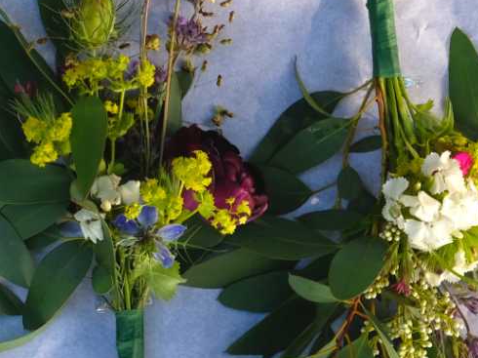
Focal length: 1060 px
**Question:** Say the depth of the white sweet william cluster seen at (x=435, y=207). Use a full sentence.
**Answer:** The camera is separated from the white sweet william cluster seen at (x=435, y=207) by 13.2 in.

**Question:** How far from the camera would you say the green seed pod seen at (x=93, y=16) is? Use a full sentence.
**Answer:** The green seed pod seen at (x=93, y=16) is at a depth of 13.7 in.

**Question:** Can you tell how far the dark burgundy flower seen at (x=222, y=171) is from the camera? Use a full sentence.
**Answer:** The scene depth at the dark burgundy flower seen at (x=222, y=171) is 13.4 in.

